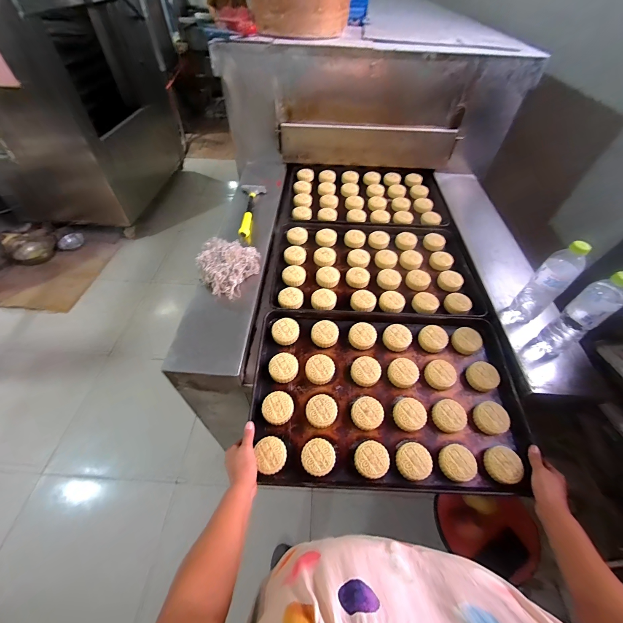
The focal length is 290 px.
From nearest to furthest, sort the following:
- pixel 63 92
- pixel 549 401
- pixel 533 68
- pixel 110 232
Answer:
pixel 549 401, pixel 533 68, pixel 63 92, pixel 110 232

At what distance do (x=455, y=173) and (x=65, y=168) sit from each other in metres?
2.48

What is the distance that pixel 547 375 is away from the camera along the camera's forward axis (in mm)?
882

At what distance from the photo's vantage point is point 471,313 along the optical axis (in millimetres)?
817

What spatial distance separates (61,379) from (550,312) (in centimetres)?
219.9

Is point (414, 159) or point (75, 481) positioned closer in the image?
point (414, 159)

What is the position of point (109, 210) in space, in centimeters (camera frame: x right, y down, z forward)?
(-151.3, -75.3, 216.6)

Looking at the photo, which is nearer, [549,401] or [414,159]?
[549,401]

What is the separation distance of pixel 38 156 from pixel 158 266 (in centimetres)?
102.0

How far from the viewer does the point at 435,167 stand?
1.24 meters

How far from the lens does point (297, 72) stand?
3.417 ft

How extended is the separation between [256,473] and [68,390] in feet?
5.19

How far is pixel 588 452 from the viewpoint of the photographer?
0.78 meters

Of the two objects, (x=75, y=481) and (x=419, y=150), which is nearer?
(x=419, y=150)

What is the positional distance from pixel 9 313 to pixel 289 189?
201.0 centimetres

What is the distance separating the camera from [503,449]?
23.65 inches

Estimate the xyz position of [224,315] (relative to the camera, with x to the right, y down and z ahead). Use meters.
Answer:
(-0.227, 0.012, 0.755)

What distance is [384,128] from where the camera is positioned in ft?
3.77

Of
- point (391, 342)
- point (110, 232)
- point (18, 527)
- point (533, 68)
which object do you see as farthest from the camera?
point (110, 232)

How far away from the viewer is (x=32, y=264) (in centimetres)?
211.6

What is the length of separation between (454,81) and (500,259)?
649mm

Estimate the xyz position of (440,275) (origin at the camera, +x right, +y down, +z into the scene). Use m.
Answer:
(0.396, -0.112, 0.889)

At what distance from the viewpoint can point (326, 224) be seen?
1.04 m
